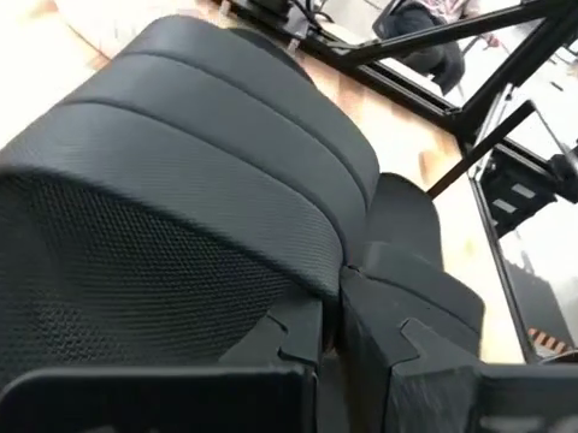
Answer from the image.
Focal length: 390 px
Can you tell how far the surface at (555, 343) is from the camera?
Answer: 202.1cm
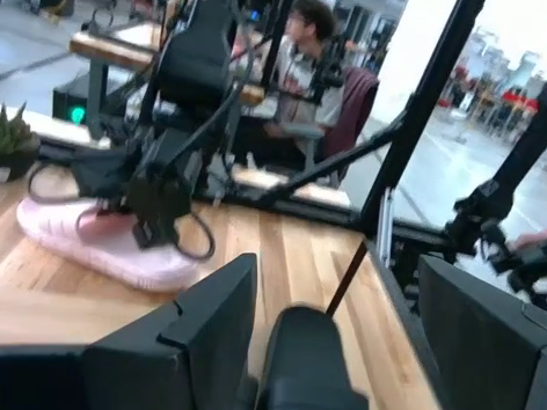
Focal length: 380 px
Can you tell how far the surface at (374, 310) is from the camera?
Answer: 57.6cm
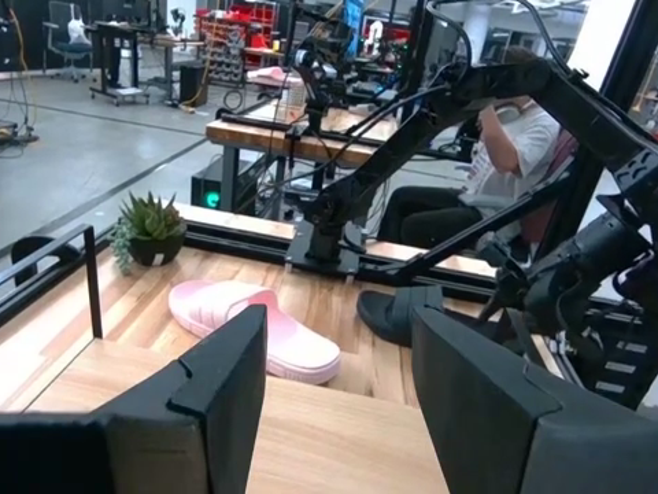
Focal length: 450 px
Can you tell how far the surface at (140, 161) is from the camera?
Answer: 397.7cm
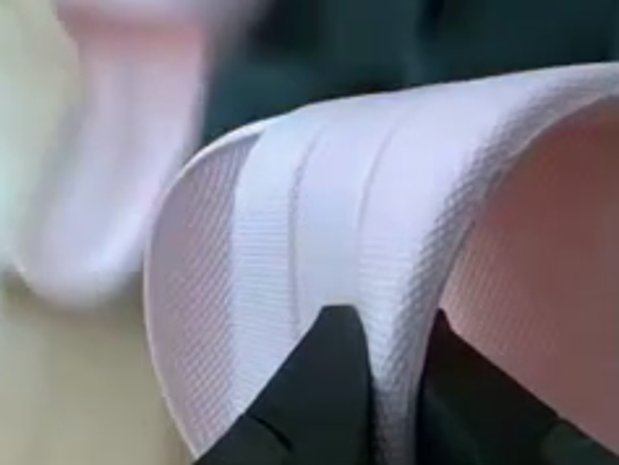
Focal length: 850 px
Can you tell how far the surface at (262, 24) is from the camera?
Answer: 38.9cm
